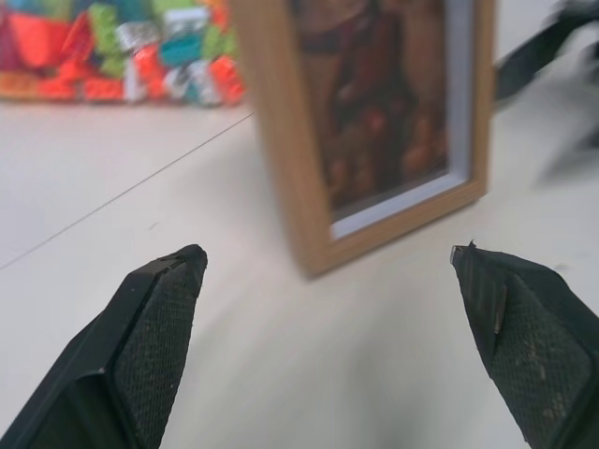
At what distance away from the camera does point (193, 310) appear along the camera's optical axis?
9.6cm

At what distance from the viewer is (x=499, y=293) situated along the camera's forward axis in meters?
0.077

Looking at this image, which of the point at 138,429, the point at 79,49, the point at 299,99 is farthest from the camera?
the point at 79,49

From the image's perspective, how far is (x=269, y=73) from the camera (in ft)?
0.429

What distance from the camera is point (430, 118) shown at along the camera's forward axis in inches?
7.03

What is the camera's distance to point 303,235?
0.545 ft

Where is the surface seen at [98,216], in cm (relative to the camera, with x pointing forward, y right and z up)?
(26.2, -14.4, 0.7)

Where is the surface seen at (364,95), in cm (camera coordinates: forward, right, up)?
(16.1, 2.8, 5.7)

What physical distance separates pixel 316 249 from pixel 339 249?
0.49 inches

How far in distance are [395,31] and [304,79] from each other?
4.6 cm

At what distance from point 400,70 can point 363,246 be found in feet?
0.271

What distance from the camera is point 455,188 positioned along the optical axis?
0.190 meters

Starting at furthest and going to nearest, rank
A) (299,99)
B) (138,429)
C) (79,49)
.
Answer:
(79,49), (299,99), (138,429)

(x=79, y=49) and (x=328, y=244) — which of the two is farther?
(x=79, y=49)

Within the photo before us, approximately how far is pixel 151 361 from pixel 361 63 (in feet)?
0.449

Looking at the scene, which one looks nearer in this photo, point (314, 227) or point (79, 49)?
point (314, 227)

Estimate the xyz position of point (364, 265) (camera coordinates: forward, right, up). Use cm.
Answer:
(18.8, 3.3, -2.0)

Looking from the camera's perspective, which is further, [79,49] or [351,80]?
[79,49]

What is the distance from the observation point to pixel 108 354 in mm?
58

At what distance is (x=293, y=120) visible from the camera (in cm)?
14.2

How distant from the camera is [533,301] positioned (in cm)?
6.7

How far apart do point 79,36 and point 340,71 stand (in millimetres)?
357
